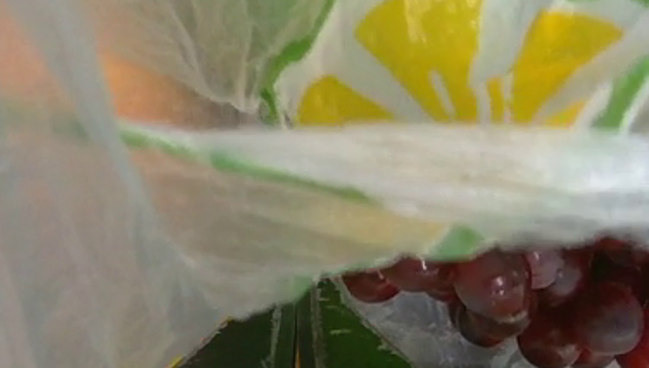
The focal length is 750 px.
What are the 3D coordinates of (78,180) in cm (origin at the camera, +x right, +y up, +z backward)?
(-6.6, 0.1, -20.0)

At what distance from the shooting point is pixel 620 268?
8.92 inches

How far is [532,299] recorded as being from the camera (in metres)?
0.22

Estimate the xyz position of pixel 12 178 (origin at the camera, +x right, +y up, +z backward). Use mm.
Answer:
(-84, 1, -200)

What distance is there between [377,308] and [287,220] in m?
0.12

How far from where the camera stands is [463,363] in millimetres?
252

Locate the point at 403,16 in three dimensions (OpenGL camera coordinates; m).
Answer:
(0.014, 0.029, -0.131)

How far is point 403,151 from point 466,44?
0.02 m

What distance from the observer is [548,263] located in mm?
207

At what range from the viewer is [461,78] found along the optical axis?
0.435 ft

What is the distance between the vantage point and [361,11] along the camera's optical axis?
13.2cm

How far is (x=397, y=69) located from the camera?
133mm

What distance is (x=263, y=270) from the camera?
0.13m

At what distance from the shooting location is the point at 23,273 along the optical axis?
0.660 ft
